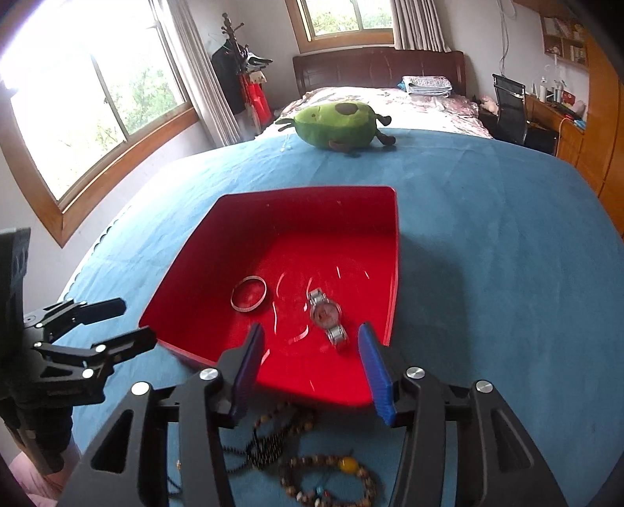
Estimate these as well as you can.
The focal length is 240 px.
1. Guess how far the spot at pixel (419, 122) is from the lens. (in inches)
The spot at pixel (419, 122) sits about 52 in away.
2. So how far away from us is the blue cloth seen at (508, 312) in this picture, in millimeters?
Depth: 190 mm.
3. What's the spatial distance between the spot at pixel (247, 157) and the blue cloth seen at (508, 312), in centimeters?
Around 64 cm, point to point.
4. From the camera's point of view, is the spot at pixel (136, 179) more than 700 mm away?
Yes.
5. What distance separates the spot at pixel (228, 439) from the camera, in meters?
About 0.17 m.
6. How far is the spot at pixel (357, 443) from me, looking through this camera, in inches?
About 6 in from the camera.
